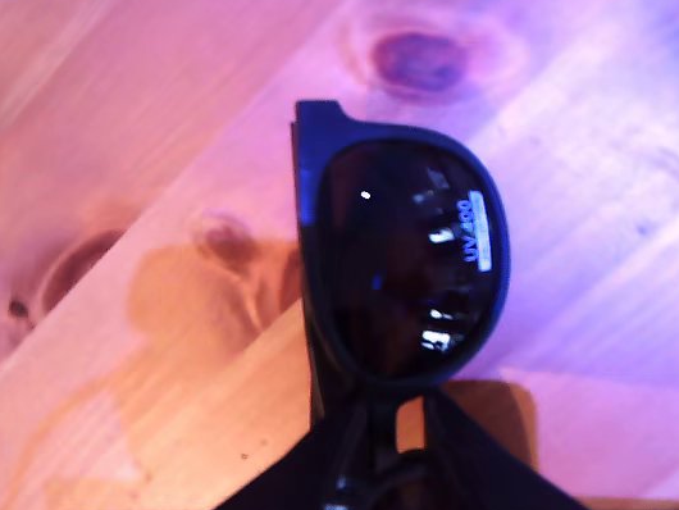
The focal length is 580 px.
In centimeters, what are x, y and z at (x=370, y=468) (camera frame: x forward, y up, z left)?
(11.9, -4.4, -0.7)

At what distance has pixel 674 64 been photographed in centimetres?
13.0

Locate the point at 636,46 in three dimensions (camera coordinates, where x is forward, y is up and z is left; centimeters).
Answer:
(13.1, 4.8, -6.8)

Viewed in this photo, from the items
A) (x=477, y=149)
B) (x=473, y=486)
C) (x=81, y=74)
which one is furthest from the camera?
(x=81, y=74)

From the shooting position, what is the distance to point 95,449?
0.172m

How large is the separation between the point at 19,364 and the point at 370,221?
0.407 feet

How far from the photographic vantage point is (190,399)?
0.164 metres

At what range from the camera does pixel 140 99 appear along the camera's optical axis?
6.41 inches

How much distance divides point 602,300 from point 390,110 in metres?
0.070

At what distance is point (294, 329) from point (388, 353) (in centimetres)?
4.6

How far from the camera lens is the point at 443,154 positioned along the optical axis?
0.117m

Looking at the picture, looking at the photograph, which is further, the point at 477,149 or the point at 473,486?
the point at 477,149

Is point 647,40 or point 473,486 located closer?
point 473,486

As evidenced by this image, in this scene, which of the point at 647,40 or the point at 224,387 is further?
the point at 224,387

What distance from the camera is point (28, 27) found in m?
0.170

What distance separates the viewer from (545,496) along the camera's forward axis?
0.261 ft

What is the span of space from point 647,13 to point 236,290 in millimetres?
121

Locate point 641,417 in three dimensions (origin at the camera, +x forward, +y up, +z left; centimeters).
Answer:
(13.5, -3.9, -7.2)

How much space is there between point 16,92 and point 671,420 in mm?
194

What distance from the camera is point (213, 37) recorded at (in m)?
0.157

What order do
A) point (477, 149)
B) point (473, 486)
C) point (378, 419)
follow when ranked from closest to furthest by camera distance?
point (473, 486), point (378, 419), point (477, 149)

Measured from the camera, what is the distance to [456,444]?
97 mm

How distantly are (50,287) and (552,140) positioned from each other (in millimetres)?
143
